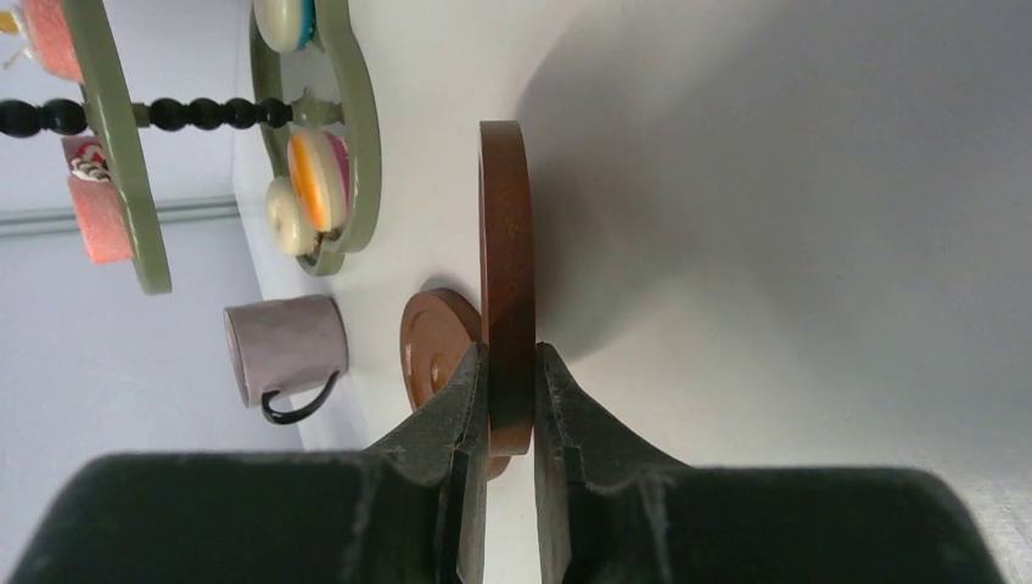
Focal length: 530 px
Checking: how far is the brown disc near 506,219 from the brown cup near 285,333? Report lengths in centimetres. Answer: 36.9 centimetres
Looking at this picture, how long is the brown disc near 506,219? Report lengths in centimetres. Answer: 8.5 centimetres
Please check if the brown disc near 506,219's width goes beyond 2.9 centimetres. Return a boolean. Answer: false
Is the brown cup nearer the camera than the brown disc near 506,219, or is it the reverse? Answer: the brown disc
